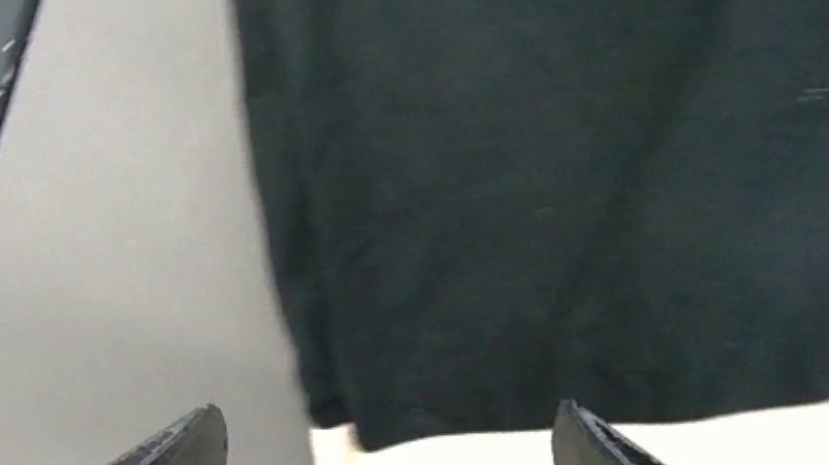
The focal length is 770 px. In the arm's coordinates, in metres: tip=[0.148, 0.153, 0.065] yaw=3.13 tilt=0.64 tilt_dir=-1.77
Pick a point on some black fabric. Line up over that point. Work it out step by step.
Black fabric: at (579, 97)
Spot straight below the gripper: (365, 360)
Error right in the picture ≈ 0.054 m
Error up in the picture ≈ 0.065 m
Picture right, in the arm's axes = (cos(yaw), sin(yaw)) = (cos(3.13), sin(3.13)) = (-1.000, 0.012)
Picture up, in the arm's axes = (-sin(yaw), cos(yaw)) = (-0.012, -1.000)
Move = error right × picture right + error up × picture up = 0.054 × (-1.000, 0.012) + 0.065 × (-0.012, -1.000) = (-0.055, -0.064) m
New position = tip + move = (0.148, 0.153) + (-0.055, -0.064) = (0.093, 0.089) m
Length of the move = √((-0.055)² + (-0.064)²) = 0.084 m
Lined up already (within 0.02 m)? 0.084 ≥ 0.02, so no
